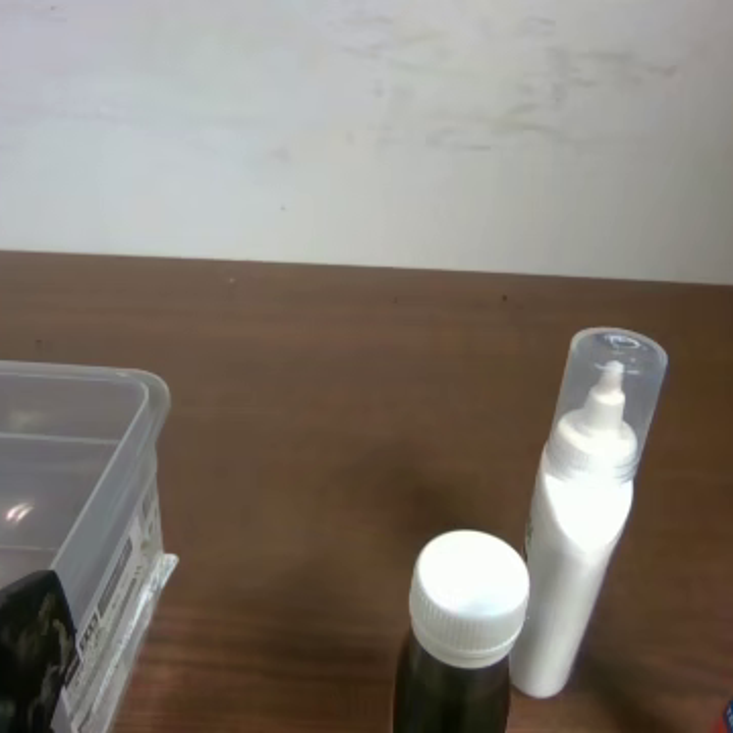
In which lateral direction, left or right, does the spray bottle at <617, 363> sit relative to the gripper?

right

Looking at this frame, should the TCP go left to align with the dark bottle at <471, 577>?

no

In the approach direction, what's the distance between the fingertips and the spray bottle at <617, 363>?

11.7cm

